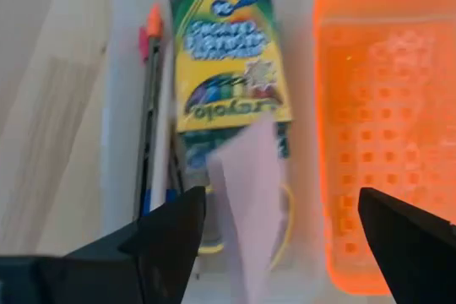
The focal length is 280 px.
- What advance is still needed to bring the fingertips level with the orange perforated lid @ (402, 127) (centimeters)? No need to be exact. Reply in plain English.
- Along where the gripper points, the separation between its tips and the orange perforated lid @ (402, 127) is 12 cm.
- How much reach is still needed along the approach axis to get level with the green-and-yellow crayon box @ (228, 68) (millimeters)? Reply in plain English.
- Measured along the approach axis, the fingertips are short of the green-and-yellow crayon box @ (228, 68) by 82 mm.
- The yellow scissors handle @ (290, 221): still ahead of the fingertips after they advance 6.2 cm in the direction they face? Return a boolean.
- True
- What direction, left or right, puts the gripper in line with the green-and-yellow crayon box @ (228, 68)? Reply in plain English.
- With respect to the fingers, the green-and-yellow crayon box @ (228, 68) is located on the left.
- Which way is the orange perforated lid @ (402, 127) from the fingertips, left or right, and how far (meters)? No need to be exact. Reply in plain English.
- I need to move sideways to line up with the orange perforated lid @ (402, 127), and the move is 0.11 m right.
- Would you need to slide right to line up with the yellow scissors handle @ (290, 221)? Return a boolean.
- True
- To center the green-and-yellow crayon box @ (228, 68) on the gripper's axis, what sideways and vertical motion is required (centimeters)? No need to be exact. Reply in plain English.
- In the gripper's own frame, pointing the fingers straight at the green-and-yellow crayon box @ (228, 68) calls for a shift of 3 cm left and 4 cm up.
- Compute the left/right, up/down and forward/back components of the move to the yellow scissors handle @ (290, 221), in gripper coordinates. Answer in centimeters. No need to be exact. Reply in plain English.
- Using the gripper's own axes, the move from the fingertips to the yellow scissors handle @ (290, 221) is 2 cm right, 6 cm down and 8 cm forward.
